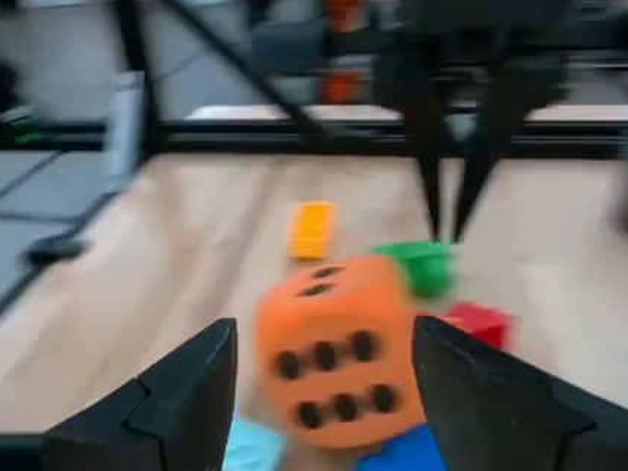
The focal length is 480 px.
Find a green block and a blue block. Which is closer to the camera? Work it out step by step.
Green block: pixel (424, 257), depth ≈ 36.3 cm
Blue block: pixel (256, 443), depth ≈ 26.8 cm
Compare the depths: 26.8 < 36.3
Closer to the camera: blue block
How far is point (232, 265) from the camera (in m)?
0.429
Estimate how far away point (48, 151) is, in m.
0.687
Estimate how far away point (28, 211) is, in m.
2.195
